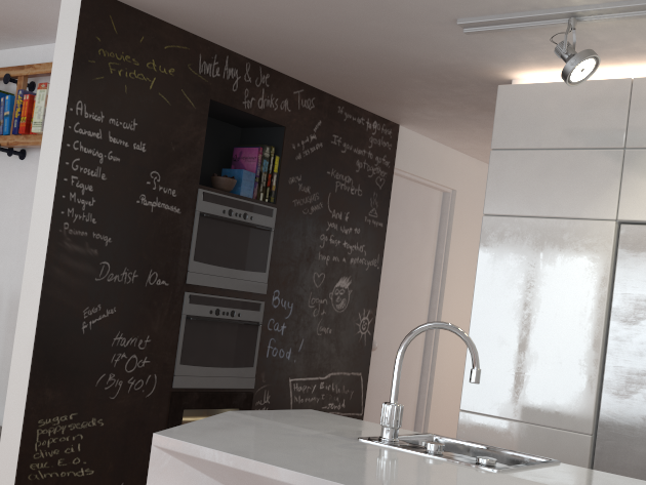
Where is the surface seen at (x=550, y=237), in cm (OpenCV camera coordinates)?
(101, -2, 404)

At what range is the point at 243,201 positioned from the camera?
15.2 ft

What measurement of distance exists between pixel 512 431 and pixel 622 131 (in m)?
1.39

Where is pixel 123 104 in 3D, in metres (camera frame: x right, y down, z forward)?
(-0.88, -0.61, 4.02)

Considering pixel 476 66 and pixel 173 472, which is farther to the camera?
pixel 476 66

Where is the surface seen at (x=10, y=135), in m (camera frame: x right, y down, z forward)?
(-1.60, -0.55, 4.70)

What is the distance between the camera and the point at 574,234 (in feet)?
13.0

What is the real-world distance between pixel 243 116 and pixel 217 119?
23 centimetres

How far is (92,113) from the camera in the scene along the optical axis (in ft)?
12.8

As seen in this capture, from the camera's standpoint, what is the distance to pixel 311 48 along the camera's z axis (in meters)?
4.33

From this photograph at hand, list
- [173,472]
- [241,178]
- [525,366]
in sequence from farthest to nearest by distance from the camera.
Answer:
[241,178] → [525,366] → [173,472]

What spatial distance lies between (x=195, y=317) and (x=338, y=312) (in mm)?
1188

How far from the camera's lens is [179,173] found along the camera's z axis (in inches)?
169

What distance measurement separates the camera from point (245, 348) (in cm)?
472

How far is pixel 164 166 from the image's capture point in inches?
166

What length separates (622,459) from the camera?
3722mm

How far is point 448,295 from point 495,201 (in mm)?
2242

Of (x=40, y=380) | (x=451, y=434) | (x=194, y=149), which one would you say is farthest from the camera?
(x=451, y=434)

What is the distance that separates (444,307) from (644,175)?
2685 mm

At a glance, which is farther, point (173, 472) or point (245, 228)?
point (245, 228)

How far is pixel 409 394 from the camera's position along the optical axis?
6225 millimetres

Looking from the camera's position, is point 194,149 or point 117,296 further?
point 194,149

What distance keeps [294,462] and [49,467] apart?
5.85ft
